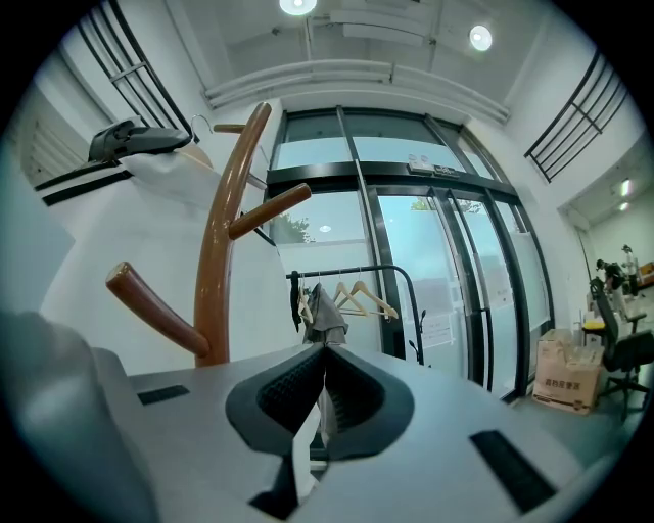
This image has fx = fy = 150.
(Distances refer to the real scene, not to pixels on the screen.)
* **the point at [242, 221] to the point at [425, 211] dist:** 1629 mm
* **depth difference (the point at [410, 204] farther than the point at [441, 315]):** 303 mm
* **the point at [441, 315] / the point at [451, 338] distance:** 216 mm
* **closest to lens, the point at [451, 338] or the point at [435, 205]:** The point at [451, 338]
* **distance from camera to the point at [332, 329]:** 553 mm
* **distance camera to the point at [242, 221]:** 138 mm
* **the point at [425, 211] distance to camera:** 1301 mm
